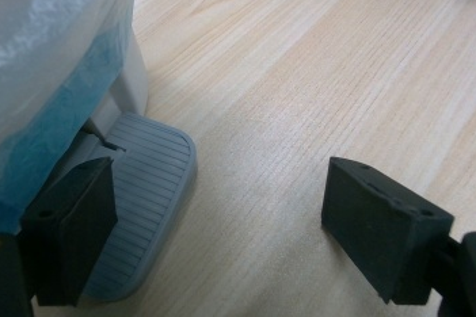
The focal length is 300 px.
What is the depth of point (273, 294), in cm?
9.5
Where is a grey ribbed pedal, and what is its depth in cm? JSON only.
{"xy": [155, 161], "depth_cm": 11.6}
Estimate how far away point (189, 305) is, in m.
0.10
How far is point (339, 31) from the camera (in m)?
0.16
